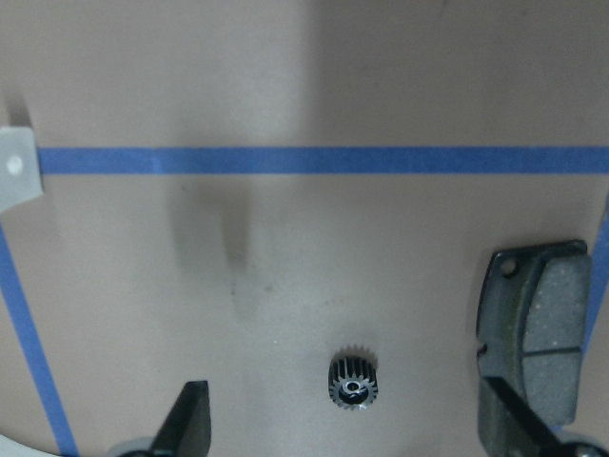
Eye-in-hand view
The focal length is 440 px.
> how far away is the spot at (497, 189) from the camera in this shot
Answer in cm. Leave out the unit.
16.4
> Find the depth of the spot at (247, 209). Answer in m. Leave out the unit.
0.170
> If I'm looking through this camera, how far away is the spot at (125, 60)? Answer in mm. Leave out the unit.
149
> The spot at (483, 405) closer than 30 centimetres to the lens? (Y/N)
Y
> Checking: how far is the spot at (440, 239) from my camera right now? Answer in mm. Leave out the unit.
173
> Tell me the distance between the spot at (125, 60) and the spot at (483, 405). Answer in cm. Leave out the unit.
16.4
